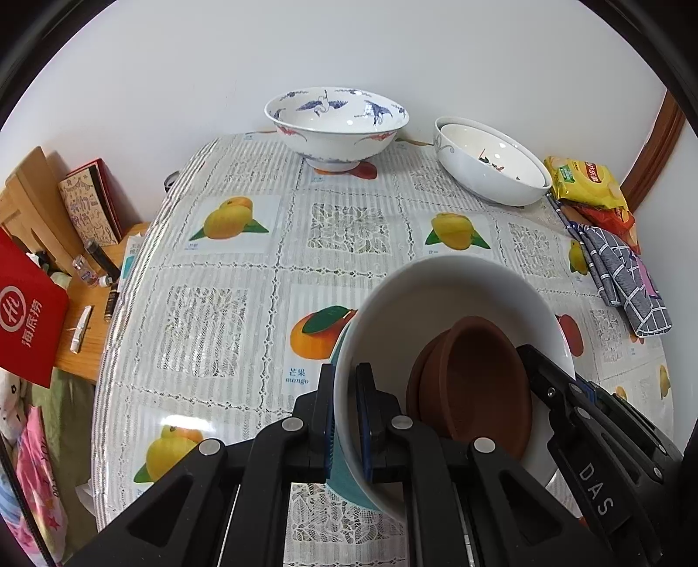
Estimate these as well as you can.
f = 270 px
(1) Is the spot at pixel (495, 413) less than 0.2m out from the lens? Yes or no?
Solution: yes
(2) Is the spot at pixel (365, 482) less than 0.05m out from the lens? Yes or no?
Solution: no
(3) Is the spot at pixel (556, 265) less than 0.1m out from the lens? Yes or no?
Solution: no
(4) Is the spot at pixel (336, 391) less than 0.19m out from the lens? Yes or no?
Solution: yes
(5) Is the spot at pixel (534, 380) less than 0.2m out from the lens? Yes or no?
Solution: yes
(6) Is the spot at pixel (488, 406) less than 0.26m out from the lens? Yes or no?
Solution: yes
